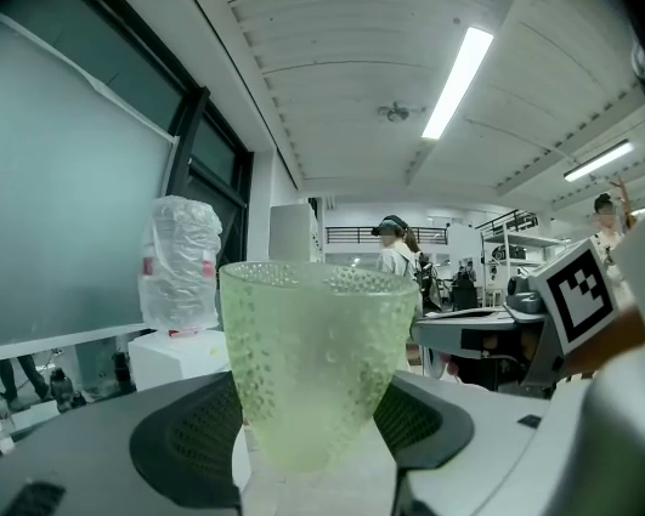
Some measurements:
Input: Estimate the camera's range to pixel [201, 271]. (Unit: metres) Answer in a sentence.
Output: The range from the camera to pixel [201, 271] is 0.53 meters.
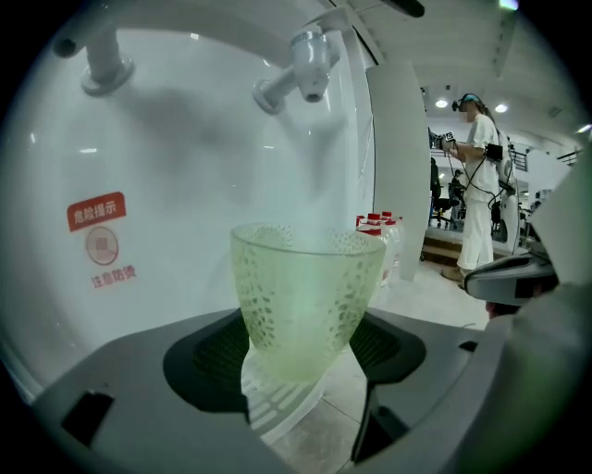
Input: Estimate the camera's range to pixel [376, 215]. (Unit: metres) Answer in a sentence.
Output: The range from the camera to pixel [376, 215] is 0.65 meters.
